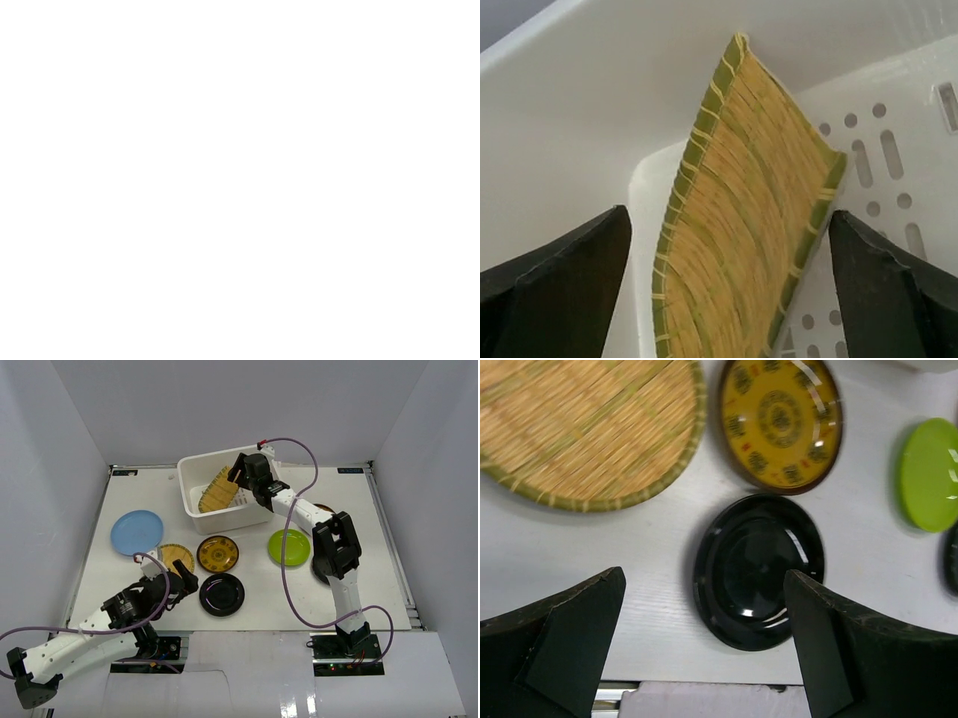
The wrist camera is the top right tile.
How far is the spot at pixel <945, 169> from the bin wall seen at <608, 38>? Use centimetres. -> around 19.6 cm
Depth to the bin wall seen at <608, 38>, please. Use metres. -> around 0.234 m
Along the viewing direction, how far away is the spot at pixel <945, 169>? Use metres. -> around 0.242 m
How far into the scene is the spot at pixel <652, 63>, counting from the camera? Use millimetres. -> around 258 mm
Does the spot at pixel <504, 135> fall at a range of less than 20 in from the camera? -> yes
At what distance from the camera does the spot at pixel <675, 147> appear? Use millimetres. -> around 354 mm
